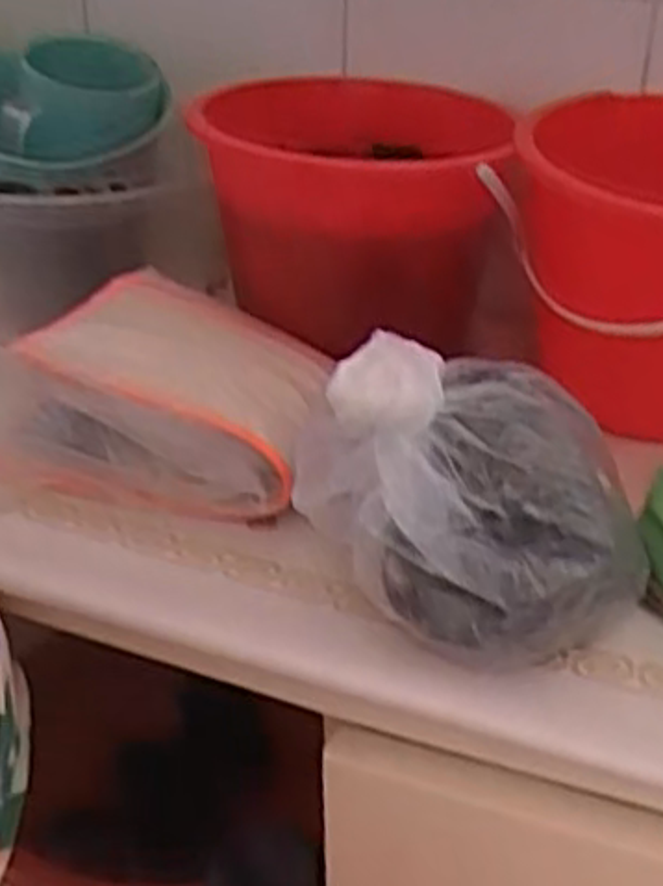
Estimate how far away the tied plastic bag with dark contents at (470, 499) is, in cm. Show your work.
Edges: (349, 357), (590, 638)
Real size ≈ 15.9 cm
Apparent size = √((590 − 349)² + (638 − 357)²) = 370 px
Focal length ≈ 1100 px
Distance from the camera = focal length × real size / apparent size = 1100 × 15.9 / 370 = 47.3 cm
